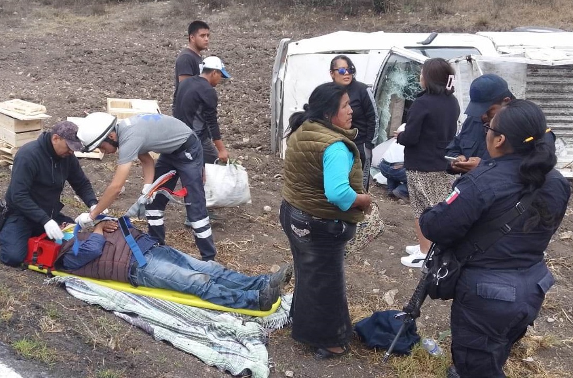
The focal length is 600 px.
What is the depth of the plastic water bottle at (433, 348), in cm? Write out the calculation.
Opposite edges: (423, 338), (440, 355)
Physical size ≈ 16.3 cm
Apparent size = √((440 − 423)² + (355 − 338)²) = 24 px
Depth = focal length × physical size / apparent size = 600 × 16.3 / 24 = 407.5 cm
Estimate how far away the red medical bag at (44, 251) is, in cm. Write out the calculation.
Opposite edges: (45, 234), (35, 266)
Physical size ≈ 25.0 cm
Apparent size = √((45 − 35)² + (266 − 234)²) = 34 px
Depth = focal length × physical size / apparent size = 600 × 25.0 / 34 = 441.2 cm
